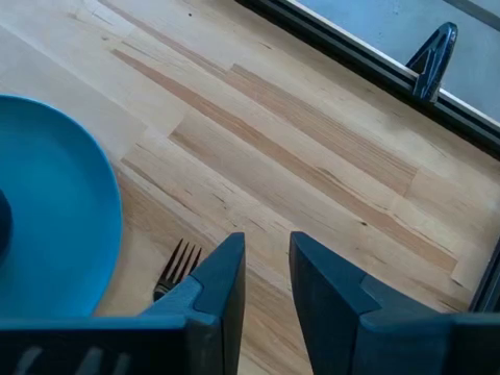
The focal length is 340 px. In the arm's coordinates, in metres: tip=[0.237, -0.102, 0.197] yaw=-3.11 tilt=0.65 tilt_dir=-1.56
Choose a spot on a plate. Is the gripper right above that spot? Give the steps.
Plate: pixel (2, 133)
Going straight down, the gripper lands at: (246, 276)
Offset right in the image ≈ -0.248 m
Offset up in the image ≈ 0.139 m
Image right, in the arm's axes = (cos(yaw), sin(yaw)) = (cos(-3.11), sin(-3.11)) = (-1.000, -0.032)
Image up, in the arm's axes = (-sin(yaw), cos(yaw)) = (0.032, -1.000)
Move = offset right × image right + offset up × image up = -0.248 × (-1.000, -0.032) + 0.139 × (0.032, -1.000) = (0.252, -0.131) m
New position = tip + move = (0.237, -0.102) + (0.252, -0.131) = (0.489, -0.233) m
Length of the move = √(0.252² + (-0.131)²) = 0.284 m
Lined up (within 0.02 m)? 0.284 ≥ 0.02, so no
